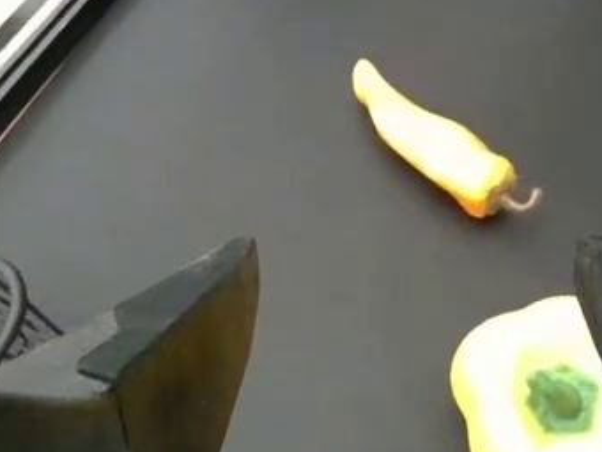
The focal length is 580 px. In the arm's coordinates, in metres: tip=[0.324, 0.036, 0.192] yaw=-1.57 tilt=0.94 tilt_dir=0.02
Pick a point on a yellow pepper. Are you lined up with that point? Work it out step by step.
Yellow pepper: at (553, 406)
Going straight down, the gripper lands at: (401, 440)
Error right in the picture ≈ 0.054 m
Error up in the picture ≈ -0.001 m
Picture right, in the arm's axes = (cos(yaw), sin(yaw)) = (cos(-1.57), sin(-1.57)) = (0.001, -1.000)
Picture up, in the arm's axes = (-sin(yaw), cos(yaw)) = (1.000, 0.001)
Move = error right · picture right + error up · picture up = 0.054 · (0.001, -1.000) + (-0.001) · (1.000, 0.001) = (-0.001, -0.054) m
New position = tip + move = (0.324, 0.036) + (-0.001, -0.054) = (0.323, -0.018) m
Length of the move = √((-0.001)² + (-0.054)²) = 0.054 m
Lined up (within 0.02 m)? 0.054 ≥ 0.02, so no
